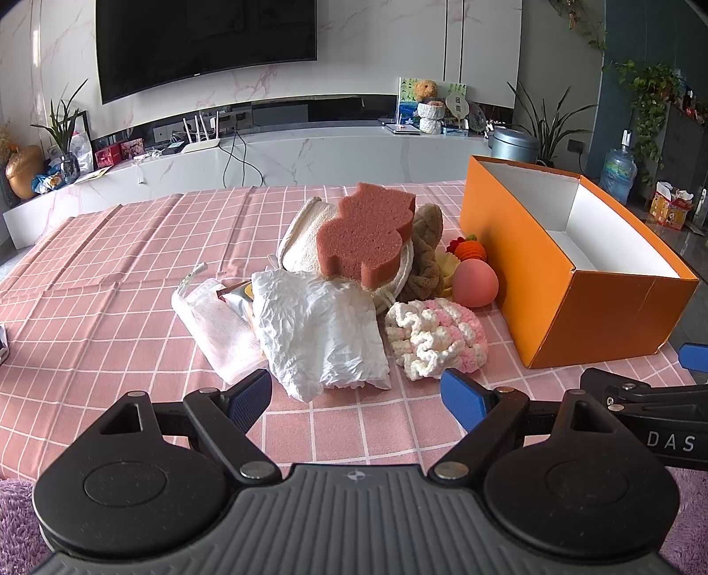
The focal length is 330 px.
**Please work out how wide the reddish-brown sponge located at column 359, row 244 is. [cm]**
7.3 cm

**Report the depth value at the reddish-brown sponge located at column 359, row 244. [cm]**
28.2 cm

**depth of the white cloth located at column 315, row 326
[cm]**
26.1 cm

